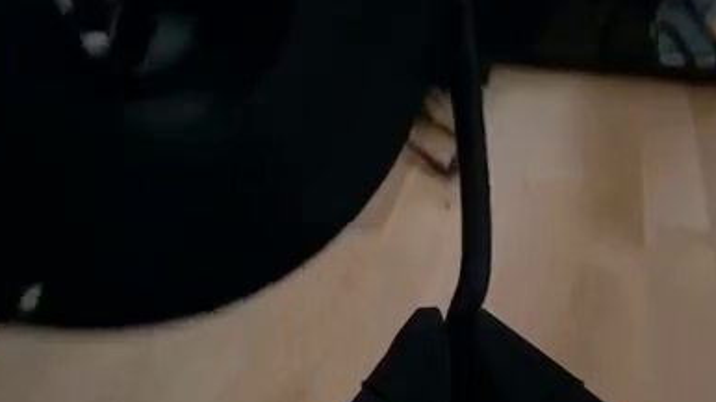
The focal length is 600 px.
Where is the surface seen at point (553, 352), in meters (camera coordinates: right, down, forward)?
(0.108, 0.084, 0.323)

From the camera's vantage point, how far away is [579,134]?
50.0 cm

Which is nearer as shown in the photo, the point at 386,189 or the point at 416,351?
the point at 416,351

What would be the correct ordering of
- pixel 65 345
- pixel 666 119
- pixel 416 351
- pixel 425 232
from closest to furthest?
1. pixel 416 351
2. pixel 65 345
3. pixel 425 232
4. pixel 666 119

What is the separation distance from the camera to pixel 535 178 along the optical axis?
45.4 cm

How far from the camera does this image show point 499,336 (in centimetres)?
8.8

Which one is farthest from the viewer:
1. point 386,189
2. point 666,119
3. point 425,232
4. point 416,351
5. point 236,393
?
point 666,119

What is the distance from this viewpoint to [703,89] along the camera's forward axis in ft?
1.79

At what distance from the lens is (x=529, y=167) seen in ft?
1.53

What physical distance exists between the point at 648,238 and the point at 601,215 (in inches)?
1.40

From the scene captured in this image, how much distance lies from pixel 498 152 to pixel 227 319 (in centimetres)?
25.3

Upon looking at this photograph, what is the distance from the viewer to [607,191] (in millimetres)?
435

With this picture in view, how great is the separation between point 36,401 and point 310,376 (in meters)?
0.15

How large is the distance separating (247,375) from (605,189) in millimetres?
286

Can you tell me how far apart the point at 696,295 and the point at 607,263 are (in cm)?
5.5

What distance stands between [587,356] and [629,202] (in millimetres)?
151

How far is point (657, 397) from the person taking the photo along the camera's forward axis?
29.4 centimetres

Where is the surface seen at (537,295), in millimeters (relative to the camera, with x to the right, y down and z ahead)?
(109, 57, 357)

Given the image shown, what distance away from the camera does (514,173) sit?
46.1cm

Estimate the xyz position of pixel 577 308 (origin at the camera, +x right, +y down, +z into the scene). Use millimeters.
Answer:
(130, 64, 347)

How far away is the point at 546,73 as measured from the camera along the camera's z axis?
592 mm

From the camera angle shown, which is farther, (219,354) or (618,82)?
(618,82)

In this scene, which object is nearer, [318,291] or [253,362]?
[253,362]
